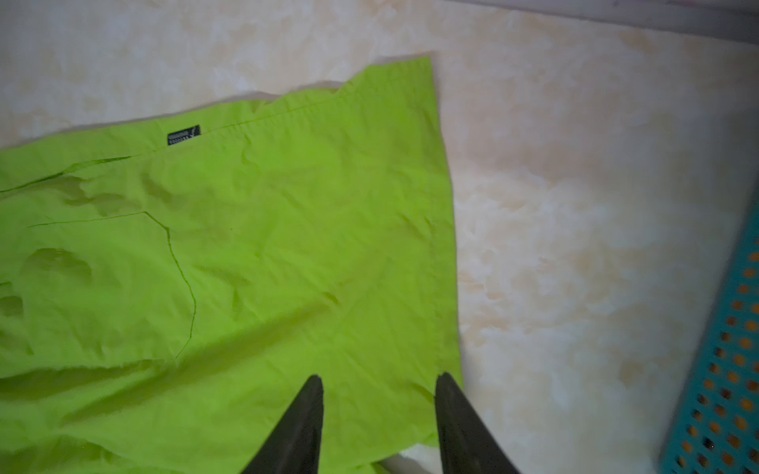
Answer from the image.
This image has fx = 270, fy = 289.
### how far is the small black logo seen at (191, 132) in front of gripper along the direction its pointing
196 millimeters.

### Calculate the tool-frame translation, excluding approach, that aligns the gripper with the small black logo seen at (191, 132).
About 166 millimeters left and 59 millimeters up.

